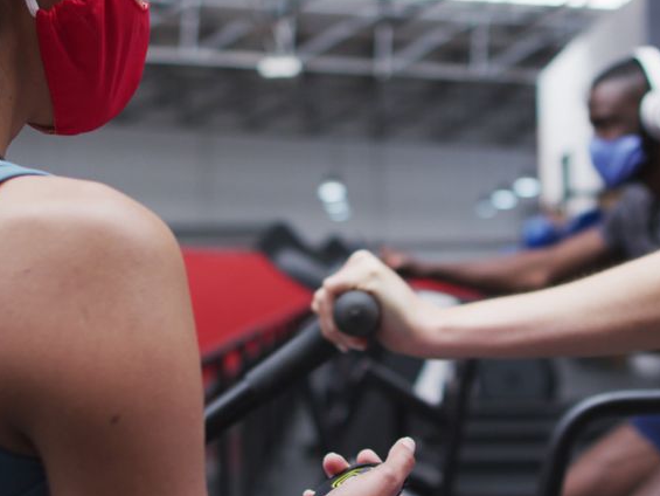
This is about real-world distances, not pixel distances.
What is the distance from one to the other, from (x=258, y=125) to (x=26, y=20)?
18607 millimetres

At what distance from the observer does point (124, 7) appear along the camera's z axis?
814 mm

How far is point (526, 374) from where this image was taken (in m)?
6.16

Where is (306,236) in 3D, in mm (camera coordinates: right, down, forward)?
(-474, -235, 17631)

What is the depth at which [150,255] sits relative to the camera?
568mm

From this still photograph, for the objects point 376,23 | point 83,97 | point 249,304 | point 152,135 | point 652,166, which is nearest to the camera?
point 83,97

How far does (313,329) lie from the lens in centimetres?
106

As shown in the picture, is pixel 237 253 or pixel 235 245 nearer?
pixel 237 253

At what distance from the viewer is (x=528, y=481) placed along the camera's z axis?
4.28 metres

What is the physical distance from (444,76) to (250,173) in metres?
5.46

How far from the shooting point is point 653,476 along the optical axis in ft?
5.39

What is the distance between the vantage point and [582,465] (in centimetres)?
190

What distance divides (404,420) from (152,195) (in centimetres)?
1560

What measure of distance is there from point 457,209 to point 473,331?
714 inches

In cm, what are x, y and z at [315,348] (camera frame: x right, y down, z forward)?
(-2, 12, 105)

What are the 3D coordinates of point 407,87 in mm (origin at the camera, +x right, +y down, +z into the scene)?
(1540, -3198, 16554)

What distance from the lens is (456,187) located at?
18.8m

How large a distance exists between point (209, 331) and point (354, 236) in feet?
33.4

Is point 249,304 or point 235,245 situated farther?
point 235,245

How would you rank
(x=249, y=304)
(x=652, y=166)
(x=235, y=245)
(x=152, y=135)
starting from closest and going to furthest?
(x=652, y=166) → (x=249, y=304) → (x=235, y=245) → (x=152, y=135)

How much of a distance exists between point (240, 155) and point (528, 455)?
14439mm

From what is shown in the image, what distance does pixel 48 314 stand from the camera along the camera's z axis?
54cm

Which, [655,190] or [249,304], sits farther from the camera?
[249,304]
